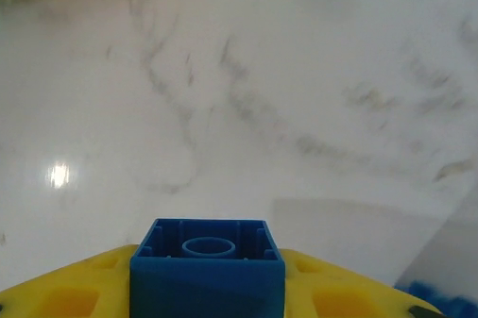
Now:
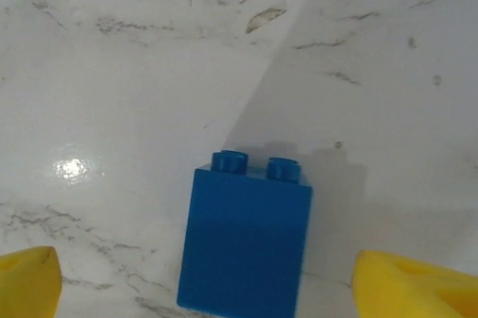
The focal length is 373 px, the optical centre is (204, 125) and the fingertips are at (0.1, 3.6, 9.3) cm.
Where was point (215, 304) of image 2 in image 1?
out of view
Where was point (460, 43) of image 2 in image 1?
out of view
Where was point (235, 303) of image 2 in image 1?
out of view
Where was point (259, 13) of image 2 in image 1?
[448, 164]
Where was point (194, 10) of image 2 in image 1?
[389, 150]
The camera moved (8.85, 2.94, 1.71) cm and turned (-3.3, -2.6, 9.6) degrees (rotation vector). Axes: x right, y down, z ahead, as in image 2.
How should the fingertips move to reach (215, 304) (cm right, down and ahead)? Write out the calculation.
In image 1: out of view, so can't triangulate
Estimated depth ≈ 9.9 cm
Right of the camera = (x - centre x) × depth / focal length = (215 - 204) × 9.9 / 373 = 0.3 cm
Down from the camera = (y - centre y) × depth / focal length = (304 - 125) × 9.9 / 373 = 4.8 cm
Offset = (right, down, depth) - fingertips = (0.3, 4.8, 9.9) - (0.1, 3.6, 9.3) = (0.2, 1.2, 0.6) cm
Between the fingers? maybe
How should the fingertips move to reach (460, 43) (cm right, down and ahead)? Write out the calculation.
In image 1: out of view, so can't triangulate
Estimated depth ≈ 11.8 cm
Right of the camera = (x - centre x) × depth / focal length = (460 - 204) × 11.8 / 373 = 8.1 cm
Down from the camera = (y - centre y) × depth / focal length = (43 - 125) × 11.8 / 373 = -2.6 cm
Offset = (right, down, depth) - fingertips = (8.1, -2.6, 11.8) - (0.1, 3.6, 9.3) = (8.0, -6.2, 2.5) cm
Between the fingers? no
